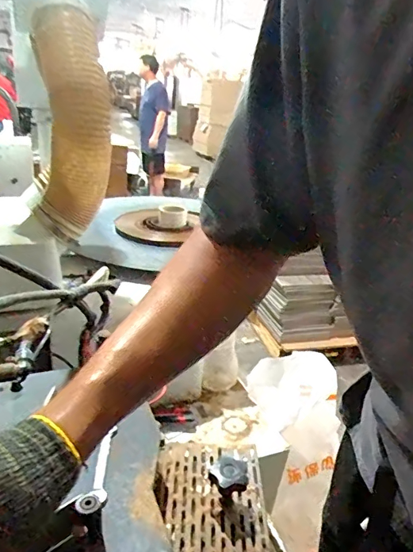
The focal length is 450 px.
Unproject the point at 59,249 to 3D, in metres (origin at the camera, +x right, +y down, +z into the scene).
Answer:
(-0.285, -0.051, 0.895)

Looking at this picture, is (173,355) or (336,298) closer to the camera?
(173,355)

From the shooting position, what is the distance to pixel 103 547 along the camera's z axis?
418mm

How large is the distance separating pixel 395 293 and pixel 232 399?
90.3 centimetres

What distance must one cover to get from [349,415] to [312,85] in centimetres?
45.4

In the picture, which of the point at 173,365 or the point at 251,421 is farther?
the point at 251,421

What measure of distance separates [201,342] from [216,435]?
69.7cm

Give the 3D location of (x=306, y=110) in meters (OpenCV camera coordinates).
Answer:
(0.074, -0.121, 0.329)

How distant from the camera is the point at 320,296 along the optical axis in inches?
93.49

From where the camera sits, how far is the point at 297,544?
1.234m

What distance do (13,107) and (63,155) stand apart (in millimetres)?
832

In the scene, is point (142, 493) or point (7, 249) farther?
point (7, 249)

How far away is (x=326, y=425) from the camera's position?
1.256 m

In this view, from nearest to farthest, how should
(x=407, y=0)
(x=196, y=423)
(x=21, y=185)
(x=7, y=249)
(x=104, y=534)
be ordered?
(x=407, y=0), (x=104, y=534), (x=7, y=249), (x=196, y=423), (x=21, y=185)

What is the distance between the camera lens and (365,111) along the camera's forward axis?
28.8 cm

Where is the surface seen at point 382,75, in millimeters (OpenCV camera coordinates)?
(106, -120, 267)

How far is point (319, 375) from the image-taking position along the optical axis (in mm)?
1319

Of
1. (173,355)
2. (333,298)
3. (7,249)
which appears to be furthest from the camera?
(333,298)

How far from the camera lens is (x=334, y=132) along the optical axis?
0.316 metres

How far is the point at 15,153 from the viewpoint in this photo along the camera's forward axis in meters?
1.226

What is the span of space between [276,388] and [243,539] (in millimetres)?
857

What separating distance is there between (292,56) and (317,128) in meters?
0.052

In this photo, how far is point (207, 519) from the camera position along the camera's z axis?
20.45 inches
